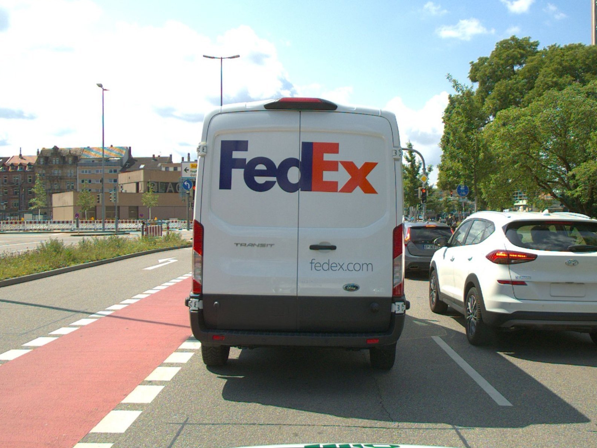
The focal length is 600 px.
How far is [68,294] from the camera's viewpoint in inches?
469

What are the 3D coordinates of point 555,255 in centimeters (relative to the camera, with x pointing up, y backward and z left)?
(-34, -672, -290)

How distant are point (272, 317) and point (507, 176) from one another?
28.4m

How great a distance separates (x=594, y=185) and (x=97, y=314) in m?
32.4

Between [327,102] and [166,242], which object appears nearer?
[327,102]

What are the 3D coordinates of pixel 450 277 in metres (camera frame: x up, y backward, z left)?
(-0.78, -9.18, -2.33)

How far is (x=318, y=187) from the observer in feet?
17.4

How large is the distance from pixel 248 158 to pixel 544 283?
3719 millimetres

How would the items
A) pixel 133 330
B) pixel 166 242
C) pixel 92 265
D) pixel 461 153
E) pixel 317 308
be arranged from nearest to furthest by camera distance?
pixel 317 308, pixel 133 330, pixel 92 265, pixel 461 153, pixel 166 242

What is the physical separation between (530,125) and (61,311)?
99.3ft

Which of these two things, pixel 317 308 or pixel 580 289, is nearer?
pixel 317 308

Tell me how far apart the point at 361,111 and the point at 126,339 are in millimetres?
4164

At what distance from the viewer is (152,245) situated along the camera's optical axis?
25190 millimetres

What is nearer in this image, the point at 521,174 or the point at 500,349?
the point at 500,349

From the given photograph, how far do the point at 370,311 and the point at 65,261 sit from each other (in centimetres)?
1400

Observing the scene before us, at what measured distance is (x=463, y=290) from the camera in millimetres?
8376

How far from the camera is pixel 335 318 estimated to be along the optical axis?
537cm

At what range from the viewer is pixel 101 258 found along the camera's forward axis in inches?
749

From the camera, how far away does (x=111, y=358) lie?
661cm

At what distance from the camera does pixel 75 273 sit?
1569cm

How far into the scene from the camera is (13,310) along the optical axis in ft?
32.5

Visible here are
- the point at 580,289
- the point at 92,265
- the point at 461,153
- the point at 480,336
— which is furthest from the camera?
the point at 461,153

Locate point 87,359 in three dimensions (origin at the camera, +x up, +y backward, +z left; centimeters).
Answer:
(-137, -651, 225)
